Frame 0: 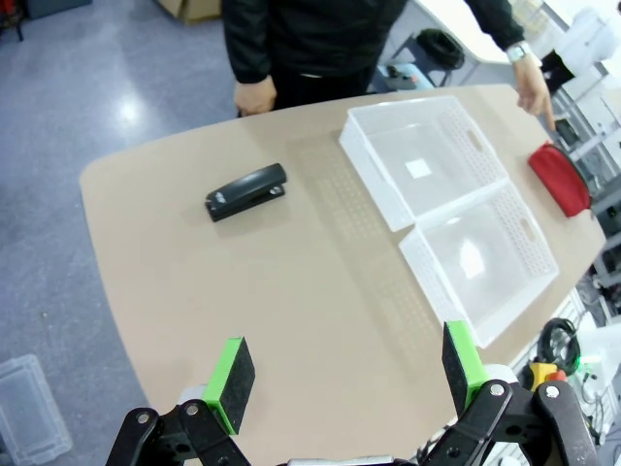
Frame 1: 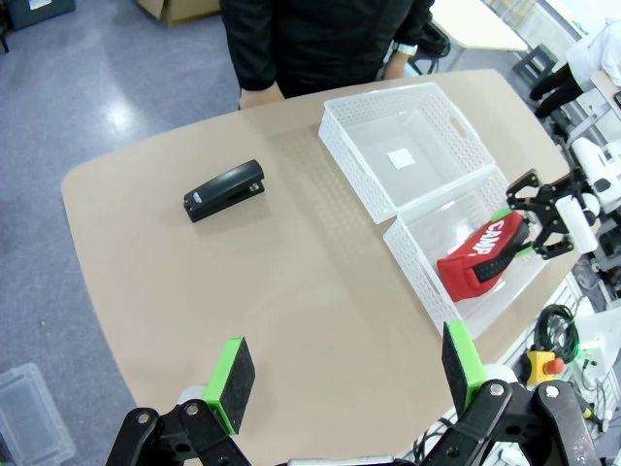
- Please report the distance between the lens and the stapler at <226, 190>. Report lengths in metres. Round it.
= 0.46
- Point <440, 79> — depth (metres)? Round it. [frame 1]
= 0.80
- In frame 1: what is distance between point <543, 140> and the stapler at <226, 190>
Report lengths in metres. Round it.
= 0.93
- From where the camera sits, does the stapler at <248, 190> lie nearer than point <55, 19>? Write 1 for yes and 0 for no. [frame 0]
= 1
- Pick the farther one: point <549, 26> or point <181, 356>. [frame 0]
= point <549, 26>
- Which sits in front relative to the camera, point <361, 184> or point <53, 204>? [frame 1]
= point <361, 184>
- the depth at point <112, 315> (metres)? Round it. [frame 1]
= 0.40
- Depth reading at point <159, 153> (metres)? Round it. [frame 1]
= 0.50
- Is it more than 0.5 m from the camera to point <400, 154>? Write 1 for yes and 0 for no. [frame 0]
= 1
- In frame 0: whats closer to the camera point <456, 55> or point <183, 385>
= point <183, 385>
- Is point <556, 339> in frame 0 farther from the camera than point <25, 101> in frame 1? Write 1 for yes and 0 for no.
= 0
